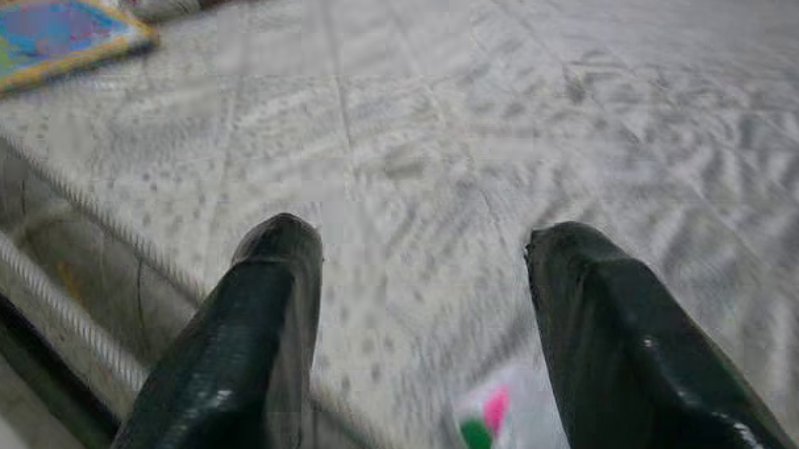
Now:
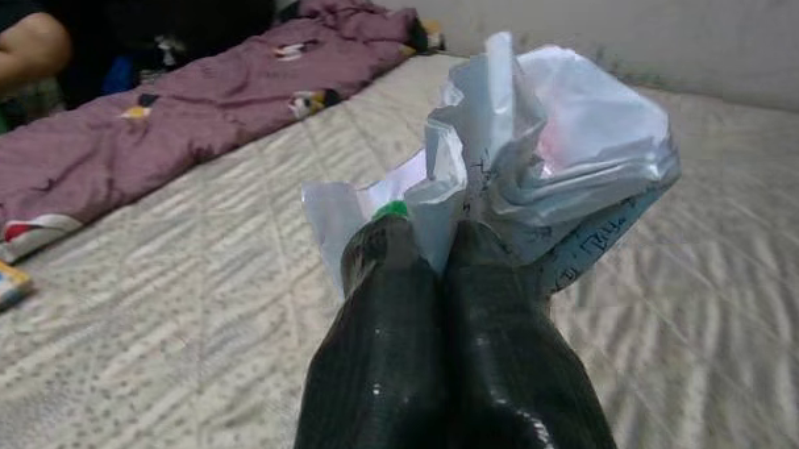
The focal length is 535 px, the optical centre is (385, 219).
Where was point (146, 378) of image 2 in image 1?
[290, 127]
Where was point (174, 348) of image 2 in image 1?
[315, 110]
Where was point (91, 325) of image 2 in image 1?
[224, 82]
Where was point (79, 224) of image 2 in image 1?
[198, 5]
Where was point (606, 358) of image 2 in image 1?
[781, 190]
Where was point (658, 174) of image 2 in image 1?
out of view
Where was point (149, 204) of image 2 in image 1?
[266, 4]
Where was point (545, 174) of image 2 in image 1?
out of view
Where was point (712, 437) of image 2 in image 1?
out of view
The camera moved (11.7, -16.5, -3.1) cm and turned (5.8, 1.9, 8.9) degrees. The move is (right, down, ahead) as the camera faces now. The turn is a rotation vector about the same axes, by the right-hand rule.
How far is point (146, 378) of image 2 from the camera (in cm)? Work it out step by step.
Same point in image 1: (290, 127)
Lens distortion: small
Without the rotation = (290, 127) rotated by (-5.8, -1.9, -8.9) degrees = (264, 198)
Shift in y = 198 − 378 = -180 px
Pixels from centre = 198 − 219 = -21 px
Depth = (focal length × move down − pixels from centre × move ahead) ÷ shift = (535 × (-16.5) − (-21) × (-3.1)) ÷ (-180) = (-8827.5 − 65.1) ÷ (-180) = -8892.6 ÷ (-180) = 49.4 cm
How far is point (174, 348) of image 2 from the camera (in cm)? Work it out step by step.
Same point in image 1: (315, 110)
Lens distortion: small
Without the rotation = (315, 110) rotated by (-5.8, -1.9, -8.9) degrees = (286, 178)
Shift in y = 178 − 348 = -170 px
Pixels from centre = 178 − 219 = -41 px
Depth = (focal length × move down − pixels from centre × move ahead) ÷ shift = (535 × (-16.5) − (-41) × (-3.1)) ÷ (-170) = (-8827.5 − 127.1) ÷ (-170) = -8954.6 ÷ (-170) = 52.7 cm
